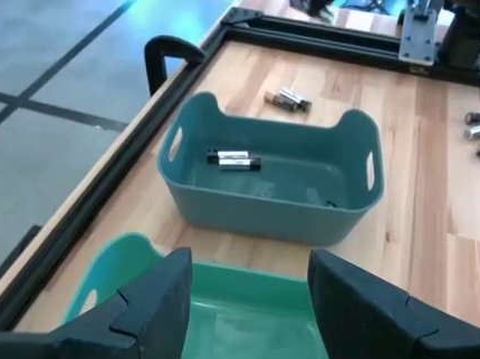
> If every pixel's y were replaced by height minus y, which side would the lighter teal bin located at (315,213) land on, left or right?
Right.
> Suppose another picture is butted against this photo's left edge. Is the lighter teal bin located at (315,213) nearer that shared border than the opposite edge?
No.
